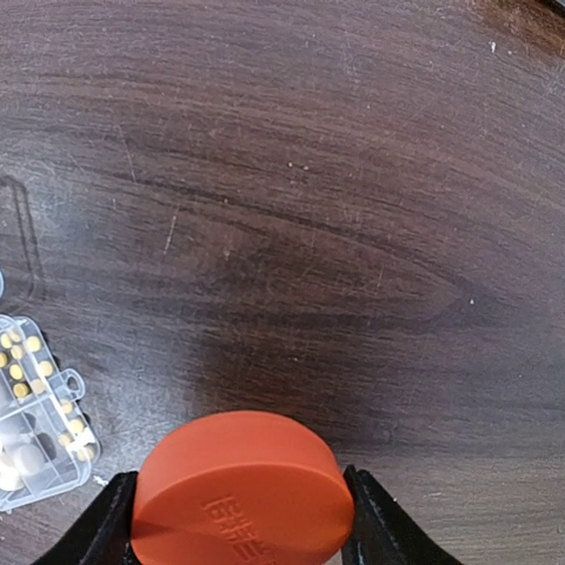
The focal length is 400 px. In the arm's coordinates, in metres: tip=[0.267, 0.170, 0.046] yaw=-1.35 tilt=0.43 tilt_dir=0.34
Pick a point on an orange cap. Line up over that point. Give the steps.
Orange cap: pixel (243, 487)
Where the gripper would land: (242, 493)
Offset right in the image ≈ 0.001 m
Offset up in the image ≈ 0.014 m
Image right, in the arm's axes = (cos(yaw), sin(yaw)) = (cos(-1.35), sin(-1.35)) = (0.219, -0.976)
Image up, in the arm's axes = (-sin(yaw), cos(yaw)) = (0.976, 0.219)
Move = offset right × image right + offset up × image up = 0.001 × (0.219, -0.976) + 0.014 × (0.976, 0.219) = (0.014, 0.002) m
New position = tip + move = (0.267, 0.170) + (0.014, 0.002) = (0.281, 0.172) m
Distance to move = √(0.014² + 0.002²) = 0.014 m
Lined up before the move (within 0.02 m)? 0.014 < 0.02, so yes
